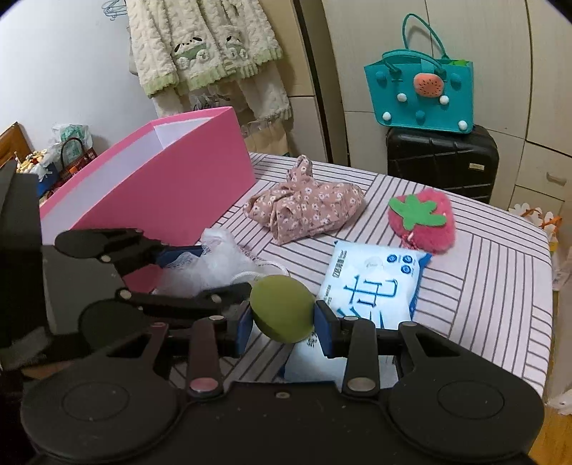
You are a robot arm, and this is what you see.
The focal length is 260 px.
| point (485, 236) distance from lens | 0.202m |
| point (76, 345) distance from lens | 0.095m |
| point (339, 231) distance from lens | 0.251m |
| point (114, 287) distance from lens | 0.136m |
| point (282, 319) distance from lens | 0.137m |
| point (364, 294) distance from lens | 0.176m |
